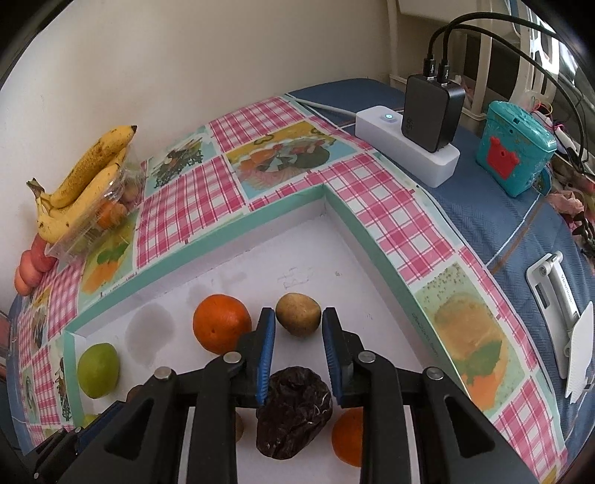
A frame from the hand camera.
Operator: With y growing downward, would a filter keeping objects whose y is greater than the y of the wrinkled dark fruit located at 296,410 keep the small round brown fruit located at 298,313?
Robot: no
Operator: If the photo were read like a map with north at the top, which of the wrinkled dark fruit located at 296,410 or the orange located at 222,318 would be further north?
Robot: the orange
